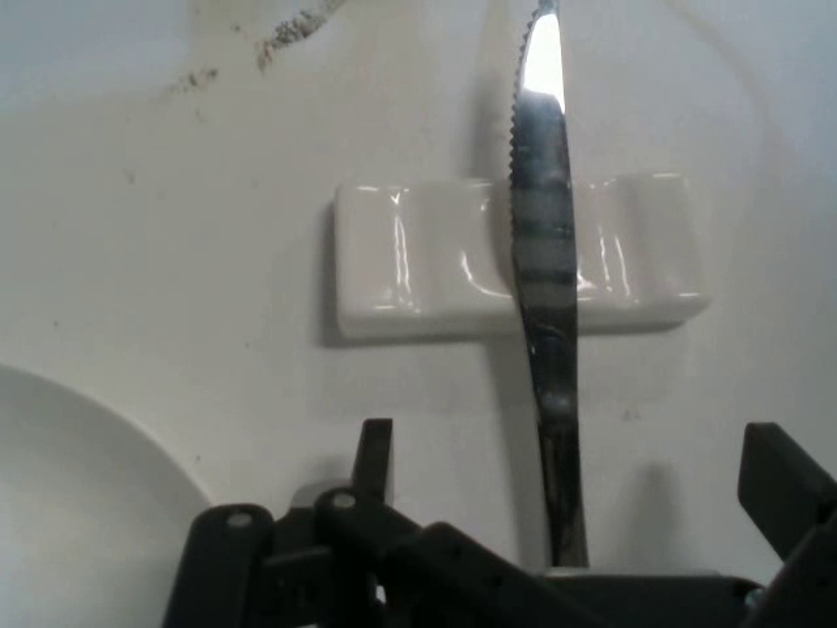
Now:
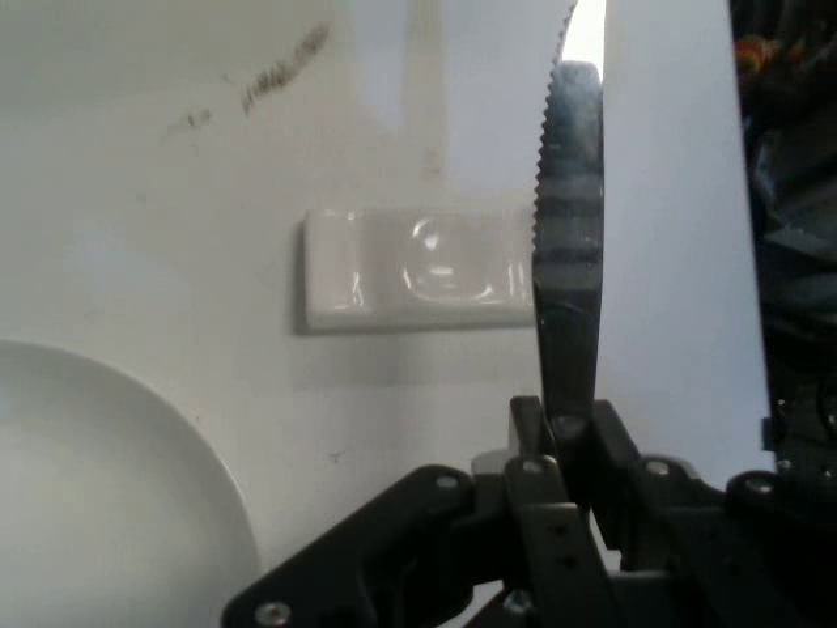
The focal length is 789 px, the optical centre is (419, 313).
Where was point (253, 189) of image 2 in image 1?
[270, 163]
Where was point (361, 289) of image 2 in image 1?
[409, 284]
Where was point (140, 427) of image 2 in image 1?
[119, 468]
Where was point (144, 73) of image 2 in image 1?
[137, 25]
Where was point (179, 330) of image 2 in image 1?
[177, 342]
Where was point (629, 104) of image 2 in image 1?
[749, 46]
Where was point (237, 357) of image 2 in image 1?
[250, 376]
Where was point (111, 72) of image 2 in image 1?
[97, 25]
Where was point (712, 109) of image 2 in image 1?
out of view
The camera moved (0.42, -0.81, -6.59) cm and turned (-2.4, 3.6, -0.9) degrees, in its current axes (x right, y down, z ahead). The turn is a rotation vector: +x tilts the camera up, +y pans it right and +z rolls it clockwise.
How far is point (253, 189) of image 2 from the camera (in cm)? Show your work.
Match in image 1: (270, 163)
Lens distortion: small
Without the rotation = (270, 163) rotated by (2.4, -3.6, 0.9) degrees = (219, 123)
Parallax in y = 123 - 189 = -66 px
Pixels from centre = 123 - 313 = -190 px
Depth = (focal length × move down - pixels from centre × move ahead) / parallax = (789 × (-0.81) - (-190) × (-6.59)) / (-66) = (-639.09 - 1252.1) / (-66) = -1891.19 / (-66) = 28.7 cm
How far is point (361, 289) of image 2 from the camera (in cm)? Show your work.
Match in image 1: (409, 284)
Lens distortion: small
Without the rotation = (409, 284) rotated by (2.4, -3.6, 0.9) degrees = (360, 250)
Parallax in y = 250 - 289 = -39 px
Pixels from centre = 250 - 313 = -63 px
Depth = (focal length × move down - pixels from centre × move ahead) / parallax = (789 × (-0.81) - (-63) × (-6.59)) / (-39) = (-639.09 - 415.17) / (-39) = -1054.26 / (-39) = 27.0 cm
